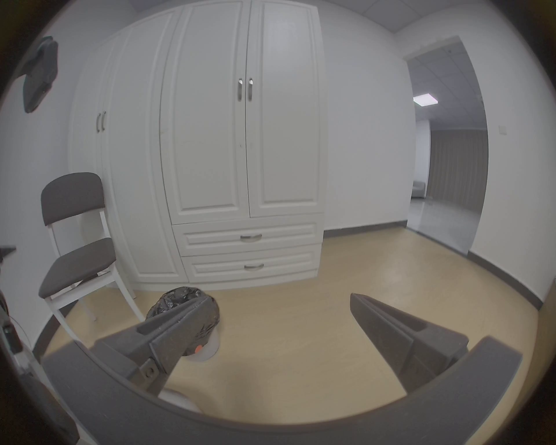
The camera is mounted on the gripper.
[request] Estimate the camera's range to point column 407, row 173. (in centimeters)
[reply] Roughly 147.3 centimeters from the viewpoint.
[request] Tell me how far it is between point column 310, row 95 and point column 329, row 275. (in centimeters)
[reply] 105.5 centimeters
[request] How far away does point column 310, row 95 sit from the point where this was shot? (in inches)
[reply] It's 22.7 inches away.
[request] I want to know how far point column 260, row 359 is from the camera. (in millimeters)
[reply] 465 millimeters from the camera.
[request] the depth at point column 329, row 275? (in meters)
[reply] Maybe 0.962 meters.
